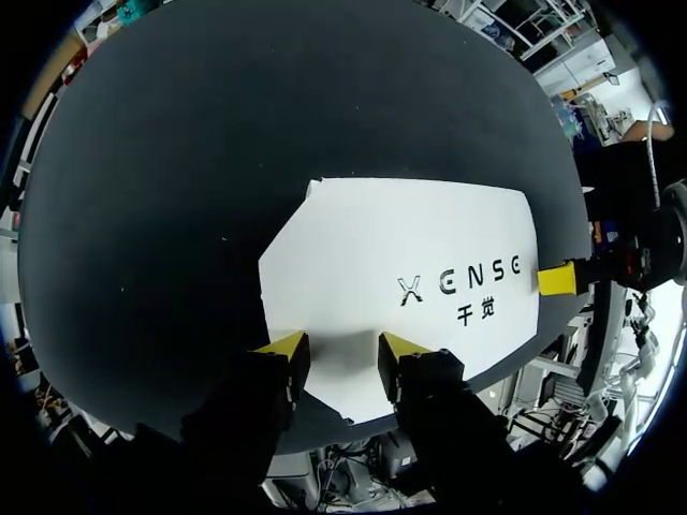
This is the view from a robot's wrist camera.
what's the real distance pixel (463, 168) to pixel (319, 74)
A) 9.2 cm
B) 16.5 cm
B
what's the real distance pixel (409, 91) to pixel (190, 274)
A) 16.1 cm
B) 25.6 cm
B
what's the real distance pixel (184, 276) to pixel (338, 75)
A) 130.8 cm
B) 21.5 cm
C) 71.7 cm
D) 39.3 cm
B
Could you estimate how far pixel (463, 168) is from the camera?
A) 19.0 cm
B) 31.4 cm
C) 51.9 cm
A
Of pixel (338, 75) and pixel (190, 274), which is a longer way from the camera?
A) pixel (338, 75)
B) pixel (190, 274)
A
